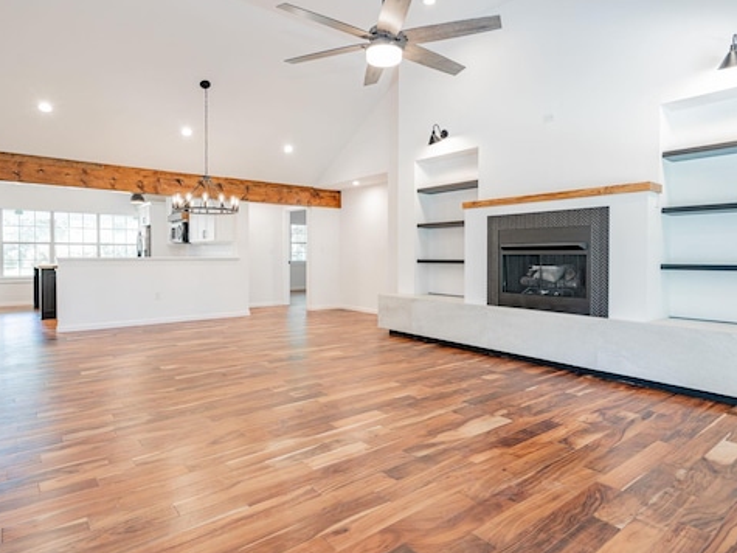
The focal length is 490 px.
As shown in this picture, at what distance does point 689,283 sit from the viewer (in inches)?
158

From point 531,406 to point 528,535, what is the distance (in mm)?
1629

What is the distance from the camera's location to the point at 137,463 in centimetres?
248

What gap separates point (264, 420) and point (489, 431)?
1.39 metres

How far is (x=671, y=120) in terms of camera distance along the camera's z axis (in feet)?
13.1

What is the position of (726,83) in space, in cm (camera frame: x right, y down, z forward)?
(269, -145, 356)

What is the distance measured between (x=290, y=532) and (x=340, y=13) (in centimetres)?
497

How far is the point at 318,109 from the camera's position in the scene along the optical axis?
7209 mm

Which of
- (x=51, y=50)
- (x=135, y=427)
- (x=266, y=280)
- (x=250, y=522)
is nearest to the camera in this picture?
(x=250, y=522)

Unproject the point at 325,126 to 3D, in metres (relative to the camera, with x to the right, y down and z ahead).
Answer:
(-0.68, -2.37, 7.62)

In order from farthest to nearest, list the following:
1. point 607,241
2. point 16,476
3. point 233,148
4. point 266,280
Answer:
1. point 266,280
2. point 233,148
3. point 607,241
4. point 16,476

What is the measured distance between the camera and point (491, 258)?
506cm

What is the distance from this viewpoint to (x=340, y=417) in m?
3.14

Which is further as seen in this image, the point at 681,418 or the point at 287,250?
the point at 287,250

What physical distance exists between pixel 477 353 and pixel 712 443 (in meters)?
2.61

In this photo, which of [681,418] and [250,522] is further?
[681,418]

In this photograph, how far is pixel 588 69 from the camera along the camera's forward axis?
4392 millimetres

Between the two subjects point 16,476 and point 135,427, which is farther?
point 135,427

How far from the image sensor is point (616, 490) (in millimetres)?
2156

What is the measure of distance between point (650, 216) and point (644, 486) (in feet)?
8.12

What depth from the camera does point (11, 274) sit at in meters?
10.3

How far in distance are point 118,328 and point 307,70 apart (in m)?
4.47

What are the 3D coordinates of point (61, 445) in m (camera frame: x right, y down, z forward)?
(-1.69, 0.92, 2.73)
